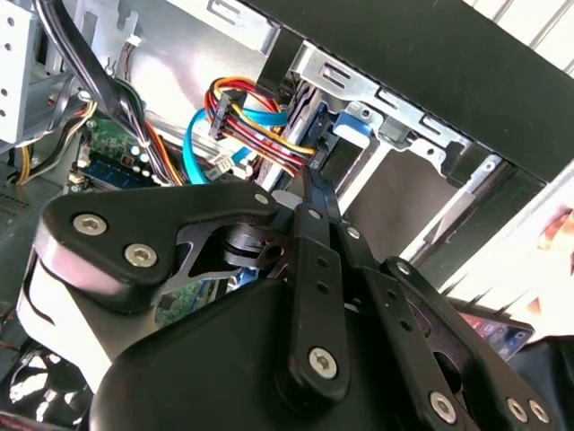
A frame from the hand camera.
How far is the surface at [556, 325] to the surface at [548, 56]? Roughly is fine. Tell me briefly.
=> approx 328 millimeters
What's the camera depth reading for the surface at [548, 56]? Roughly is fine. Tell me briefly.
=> 286 millimeters from the camera.
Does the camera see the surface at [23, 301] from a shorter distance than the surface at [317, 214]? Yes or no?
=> yes
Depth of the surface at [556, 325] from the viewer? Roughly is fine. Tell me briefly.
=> The depth is 434 millimeters.
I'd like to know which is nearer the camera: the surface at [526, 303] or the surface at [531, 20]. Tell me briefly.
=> The surface at [531, 20] is closer.
